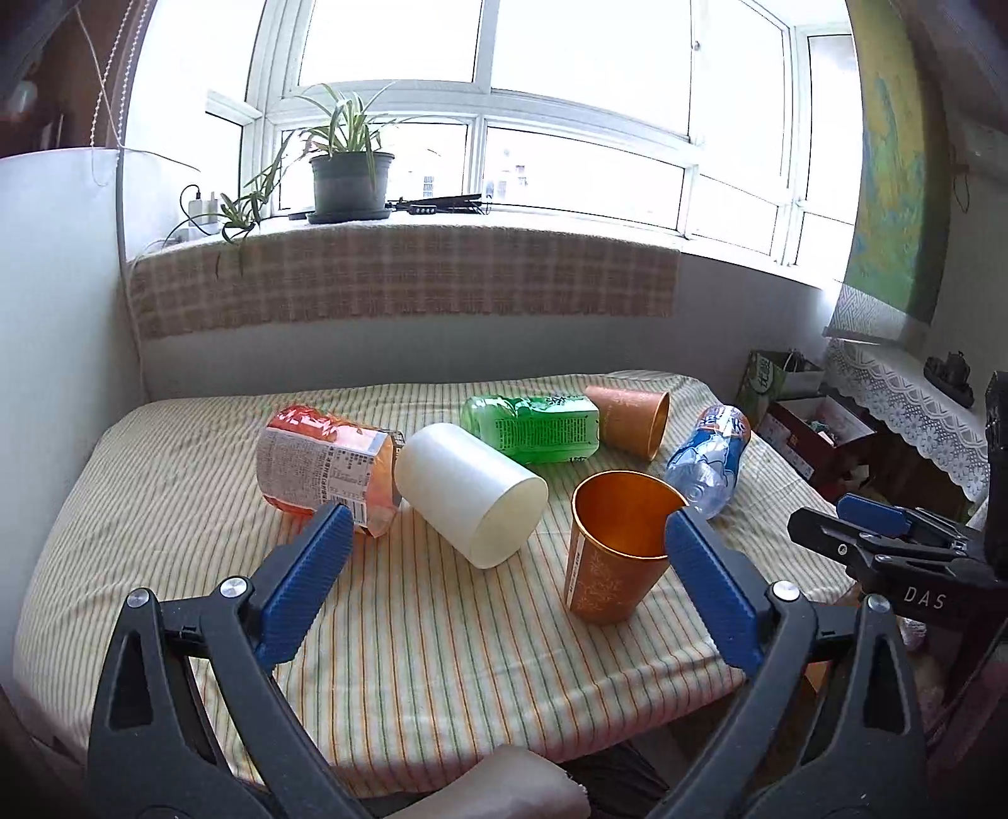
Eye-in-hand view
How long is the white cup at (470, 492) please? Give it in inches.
about 4.4 inches
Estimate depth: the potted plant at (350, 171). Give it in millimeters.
about 495 millimeters
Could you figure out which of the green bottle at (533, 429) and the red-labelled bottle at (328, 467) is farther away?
the green bottle
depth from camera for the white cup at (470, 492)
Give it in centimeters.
about 23.3 centimeters
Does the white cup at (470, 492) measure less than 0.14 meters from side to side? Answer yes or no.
yes
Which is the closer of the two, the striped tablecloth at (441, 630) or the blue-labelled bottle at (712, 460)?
the striped tablecloth
